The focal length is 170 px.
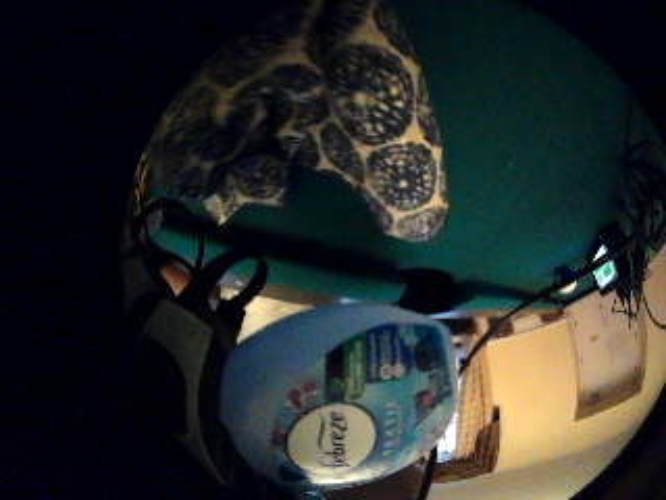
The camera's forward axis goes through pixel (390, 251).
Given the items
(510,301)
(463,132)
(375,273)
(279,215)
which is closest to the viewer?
(463,132)

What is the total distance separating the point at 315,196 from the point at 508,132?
0.151 metres

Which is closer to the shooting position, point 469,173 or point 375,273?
point 469,173

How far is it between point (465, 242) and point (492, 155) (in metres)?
0.097

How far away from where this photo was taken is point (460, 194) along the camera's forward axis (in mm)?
125

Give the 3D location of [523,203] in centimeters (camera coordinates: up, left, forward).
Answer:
(4.5, -12.1, 11.9)

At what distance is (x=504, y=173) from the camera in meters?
0.103

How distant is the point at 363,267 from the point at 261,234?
0.407 feet

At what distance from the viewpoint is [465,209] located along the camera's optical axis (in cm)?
13.6

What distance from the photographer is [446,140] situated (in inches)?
3.57

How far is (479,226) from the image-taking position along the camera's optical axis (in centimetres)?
15.0

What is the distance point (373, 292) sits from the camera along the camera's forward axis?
20.0 centimetres

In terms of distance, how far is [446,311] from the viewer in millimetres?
271

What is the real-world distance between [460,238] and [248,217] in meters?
0.220

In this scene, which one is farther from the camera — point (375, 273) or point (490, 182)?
point (375, 273)

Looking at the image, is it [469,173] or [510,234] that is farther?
[510,234]

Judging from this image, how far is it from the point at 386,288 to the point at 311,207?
4.77 inches

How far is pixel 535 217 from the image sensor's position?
5.04 inches

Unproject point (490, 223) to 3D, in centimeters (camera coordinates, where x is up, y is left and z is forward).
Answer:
(2.8, -9.7, 14.6)

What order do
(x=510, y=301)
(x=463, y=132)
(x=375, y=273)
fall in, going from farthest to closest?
(x=510, y=301) → (x=375, y=273) → (x=463, y=132)

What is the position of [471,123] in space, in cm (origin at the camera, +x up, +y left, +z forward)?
(8.0, -5.1, 7.8)

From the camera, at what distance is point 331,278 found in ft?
0.587

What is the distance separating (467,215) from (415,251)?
67 mm
